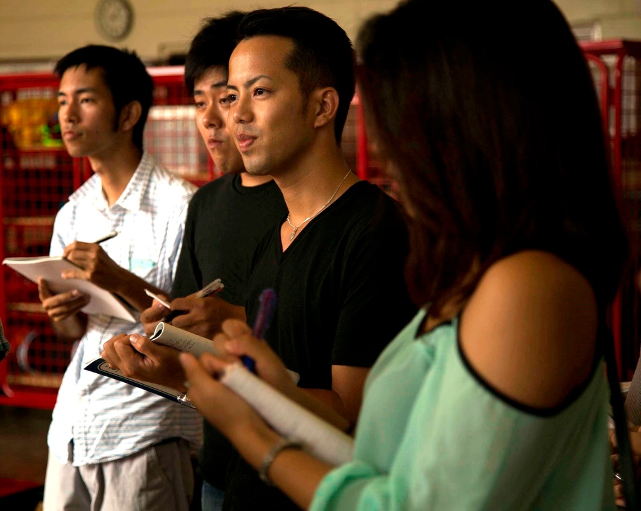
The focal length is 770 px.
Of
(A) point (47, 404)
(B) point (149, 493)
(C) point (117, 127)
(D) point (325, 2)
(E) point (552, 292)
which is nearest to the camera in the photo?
(E) point (552, 292)

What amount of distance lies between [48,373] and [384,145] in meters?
4.14

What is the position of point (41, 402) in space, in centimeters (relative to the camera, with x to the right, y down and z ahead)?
(-162, 86, 446)

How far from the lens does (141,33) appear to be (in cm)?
873

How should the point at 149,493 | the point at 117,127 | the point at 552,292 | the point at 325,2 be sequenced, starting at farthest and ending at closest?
the point at 325,2
the point at 117,127
the point at 149,493
the point at 552,292

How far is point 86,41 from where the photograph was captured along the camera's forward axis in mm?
8930

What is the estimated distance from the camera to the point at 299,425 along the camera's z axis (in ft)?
3.12

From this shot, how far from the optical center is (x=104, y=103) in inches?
108

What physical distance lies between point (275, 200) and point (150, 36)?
7251 millimetres

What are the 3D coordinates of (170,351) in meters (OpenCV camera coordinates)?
(-0.29, 0.18, 1.48)

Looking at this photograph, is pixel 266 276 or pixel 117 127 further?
pixel 117 127

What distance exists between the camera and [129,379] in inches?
61.3

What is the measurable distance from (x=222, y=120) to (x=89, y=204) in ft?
2.03

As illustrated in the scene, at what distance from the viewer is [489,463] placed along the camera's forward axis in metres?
0.82

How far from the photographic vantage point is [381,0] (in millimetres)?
7840

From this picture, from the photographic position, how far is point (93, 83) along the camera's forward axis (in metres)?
2.78

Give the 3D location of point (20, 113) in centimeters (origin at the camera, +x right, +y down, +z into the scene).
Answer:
(-173, -82, 442)

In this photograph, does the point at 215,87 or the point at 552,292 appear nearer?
the point at 552,292

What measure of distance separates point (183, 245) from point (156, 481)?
694mm

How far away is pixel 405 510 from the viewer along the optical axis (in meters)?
0.85

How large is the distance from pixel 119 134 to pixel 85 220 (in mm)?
347

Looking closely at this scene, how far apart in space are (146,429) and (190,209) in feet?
2.14
